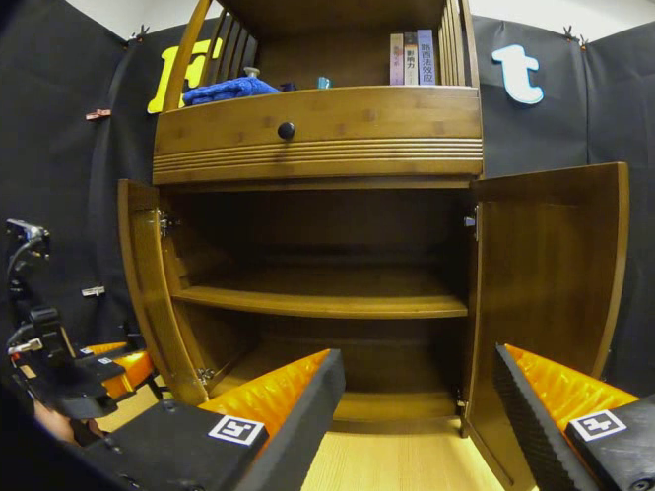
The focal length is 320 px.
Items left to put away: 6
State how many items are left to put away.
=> There are 6 items left to put away.
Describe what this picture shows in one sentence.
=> A wooden cabinet with both lower doors open and its shelves empty stands against black curtains, with books and a blue cloth on its upper shelf and orange-and-black gripper jaws in the foreground.
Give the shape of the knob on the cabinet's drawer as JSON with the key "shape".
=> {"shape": "round"}
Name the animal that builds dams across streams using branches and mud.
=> The beaver
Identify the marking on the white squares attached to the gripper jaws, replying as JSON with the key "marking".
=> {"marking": "black and white square code pattern"}
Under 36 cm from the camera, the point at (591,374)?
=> Yes.
